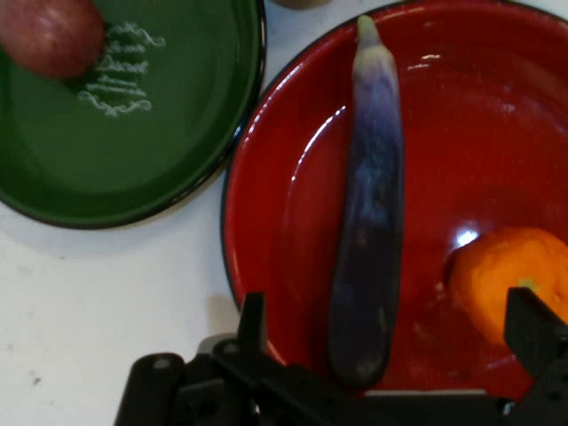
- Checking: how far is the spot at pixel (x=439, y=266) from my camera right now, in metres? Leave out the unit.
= 0.316
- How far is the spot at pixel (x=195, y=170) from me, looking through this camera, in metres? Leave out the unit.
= 0.318
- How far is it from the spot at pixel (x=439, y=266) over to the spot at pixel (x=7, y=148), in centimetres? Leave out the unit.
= 29.0
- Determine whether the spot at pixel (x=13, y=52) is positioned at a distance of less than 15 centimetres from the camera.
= no
